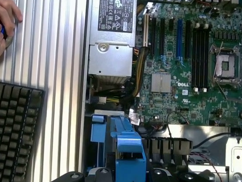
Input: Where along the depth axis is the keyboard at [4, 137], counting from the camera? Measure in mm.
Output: approx. 348 mm
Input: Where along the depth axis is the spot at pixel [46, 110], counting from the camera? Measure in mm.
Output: approx. 396 mm
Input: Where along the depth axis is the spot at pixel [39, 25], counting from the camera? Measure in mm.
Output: approx. 403 mm
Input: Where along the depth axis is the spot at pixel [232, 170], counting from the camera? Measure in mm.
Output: approx. 321 mm
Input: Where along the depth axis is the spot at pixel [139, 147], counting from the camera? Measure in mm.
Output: approx. 110 mm
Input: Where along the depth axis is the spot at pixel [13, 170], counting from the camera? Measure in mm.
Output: approx. 349 mm
